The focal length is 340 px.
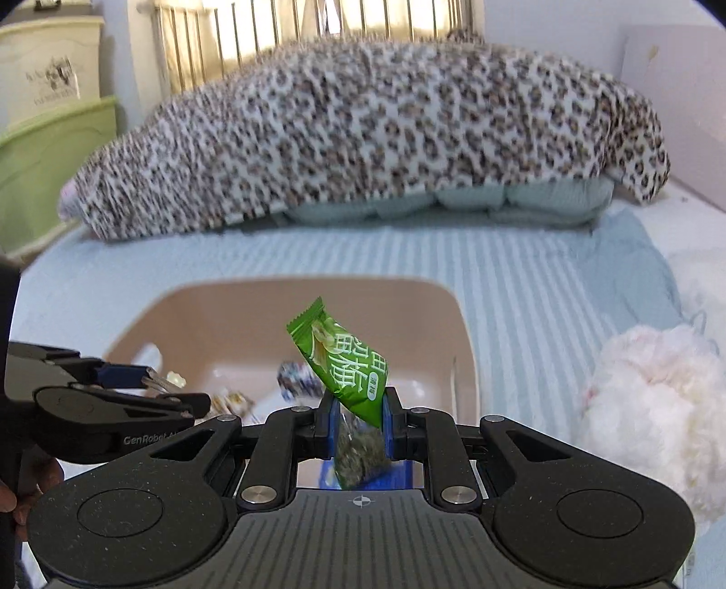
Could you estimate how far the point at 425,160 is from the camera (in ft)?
1.75

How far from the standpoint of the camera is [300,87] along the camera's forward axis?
51.2cm

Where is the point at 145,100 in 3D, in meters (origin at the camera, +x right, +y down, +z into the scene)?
(-0.997, -1.001, 1.078)

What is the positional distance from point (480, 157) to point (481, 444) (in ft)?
1.83

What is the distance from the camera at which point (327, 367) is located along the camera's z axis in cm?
12.2

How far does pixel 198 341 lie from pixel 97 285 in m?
0.45

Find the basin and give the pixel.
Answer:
(462, 344)

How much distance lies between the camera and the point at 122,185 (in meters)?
0.65

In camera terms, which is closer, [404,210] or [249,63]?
[404,210]

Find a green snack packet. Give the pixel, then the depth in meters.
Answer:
(343, 359), 0.125 meters

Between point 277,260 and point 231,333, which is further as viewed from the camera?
point 277,260

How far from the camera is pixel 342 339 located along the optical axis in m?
0.13

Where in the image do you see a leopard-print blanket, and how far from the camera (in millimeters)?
[363,135], 522 millimeters

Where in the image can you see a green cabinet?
(49,158)

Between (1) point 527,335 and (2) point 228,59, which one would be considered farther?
(2) point 228,59

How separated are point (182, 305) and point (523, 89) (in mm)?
615

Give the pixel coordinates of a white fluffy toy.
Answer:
(649, 407)

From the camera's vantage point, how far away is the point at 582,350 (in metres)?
0.34

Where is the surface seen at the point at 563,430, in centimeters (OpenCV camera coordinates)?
(19.0, 10.6, 26.7)

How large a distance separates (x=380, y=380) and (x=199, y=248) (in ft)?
2.08

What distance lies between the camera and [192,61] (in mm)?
1293

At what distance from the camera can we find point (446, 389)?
279 mm
